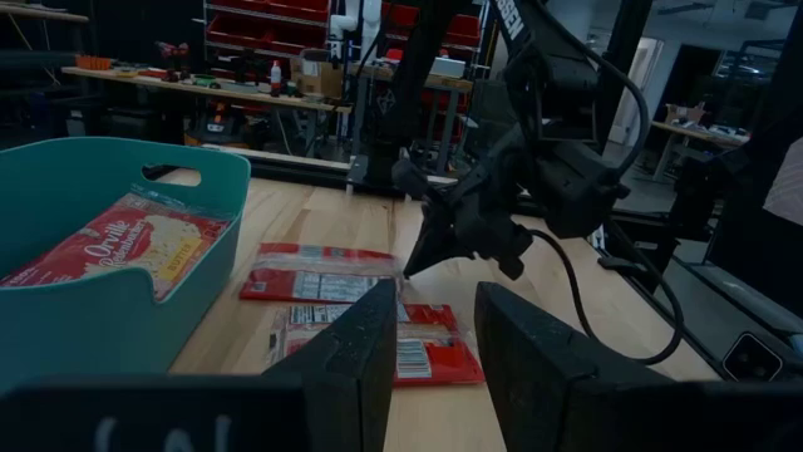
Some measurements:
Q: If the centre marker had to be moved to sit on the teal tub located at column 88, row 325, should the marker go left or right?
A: left
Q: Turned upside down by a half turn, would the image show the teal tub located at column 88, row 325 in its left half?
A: no
